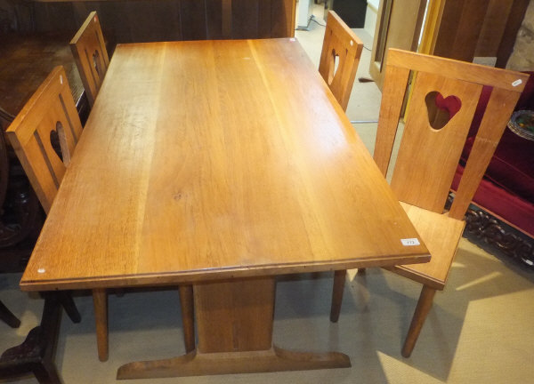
> Please tell me the depth of the table trestle base as seen from the camera.
(A) 8.80 meters
(B) 4.08 meters
(C) 1.89 meters
(D) 0.87 meters
(C) 1.89 meters
> What distance separates the wooden chair at (437, 158) from the camera?
(A) 0.87 meters
(B) 1.87 meters
(C) 1.28 meters
(B) 1.87 meters
> What's the range from the camera to the surface at (302, 119)?
(A) 0.45 meters
(B) 0.91 meters
(C) 0.22 meters
(D) 1.83 meters
(D) 1.83 meters
> Say the depth of the surface at (260, 196).
(A) 3.83 meters
(B) 1.55 meters
(C) 2.44 meters
(D) 0.99 meters
(B) 1.55 meters
> How far is the surface at (125, 248) from where the picture was taken?
(A) 0.51 meters
(B) 0.85 meters
(C) 1.43 meters
(C) 1.43 meters
